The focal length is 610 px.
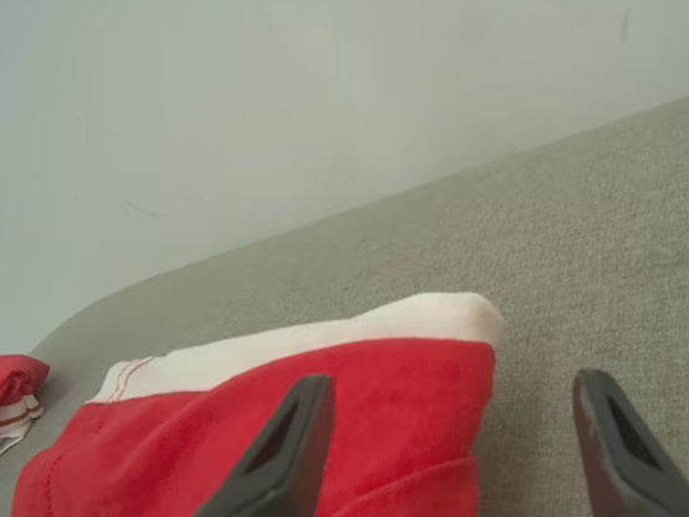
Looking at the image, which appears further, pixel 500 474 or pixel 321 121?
pixel 321 121

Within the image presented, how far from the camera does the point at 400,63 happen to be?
51.6 cm

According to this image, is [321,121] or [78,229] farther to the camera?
[78,229]

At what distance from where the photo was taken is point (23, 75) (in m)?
0.697

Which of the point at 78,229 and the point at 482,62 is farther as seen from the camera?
the point at 78,229

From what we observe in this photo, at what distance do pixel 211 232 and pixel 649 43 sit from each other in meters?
0.500

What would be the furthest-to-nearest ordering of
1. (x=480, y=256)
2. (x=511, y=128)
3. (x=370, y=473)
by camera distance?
(x=511, y=128) → (x=480, y=256) → (x=370, y=473)

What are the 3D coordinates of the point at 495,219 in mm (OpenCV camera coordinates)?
(73, -20, 290)

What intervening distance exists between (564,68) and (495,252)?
266 millimetres

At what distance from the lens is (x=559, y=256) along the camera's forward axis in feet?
0.764

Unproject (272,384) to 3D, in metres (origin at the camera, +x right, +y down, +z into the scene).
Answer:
(-0.020, 0.035, 0.173)

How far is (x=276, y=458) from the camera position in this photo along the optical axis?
0.285 feet

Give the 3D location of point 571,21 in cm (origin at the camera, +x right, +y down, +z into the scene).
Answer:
(16.5, -17.5, 43.8)

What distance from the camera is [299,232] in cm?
44.5

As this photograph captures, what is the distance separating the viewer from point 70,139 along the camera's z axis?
0.729m

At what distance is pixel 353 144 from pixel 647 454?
0.526m

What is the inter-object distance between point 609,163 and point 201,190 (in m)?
0.506

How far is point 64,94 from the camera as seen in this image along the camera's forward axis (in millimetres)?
691

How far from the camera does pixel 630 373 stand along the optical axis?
0.167 meters

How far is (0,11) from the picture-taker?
65.8 centimetres

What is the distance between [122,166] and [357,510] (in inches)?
25.84

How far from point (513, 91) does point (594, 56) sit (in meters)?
0.070

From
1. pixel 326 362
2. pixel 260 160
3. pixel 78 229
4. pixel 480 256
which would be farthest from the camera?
pixel 78 229
